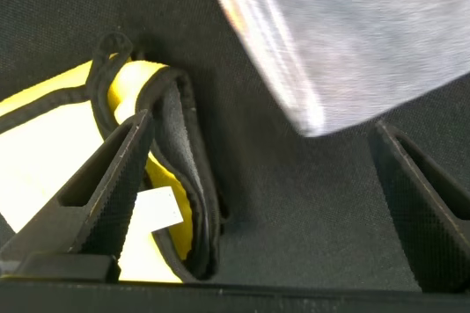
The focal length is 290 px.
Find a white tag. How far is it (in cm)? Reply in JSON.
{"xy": [156, 215], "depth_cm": 16.7}
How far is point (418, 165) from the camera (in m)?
0.10
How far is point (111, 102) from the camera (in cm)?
17.4
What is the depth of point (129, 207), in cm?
9.5
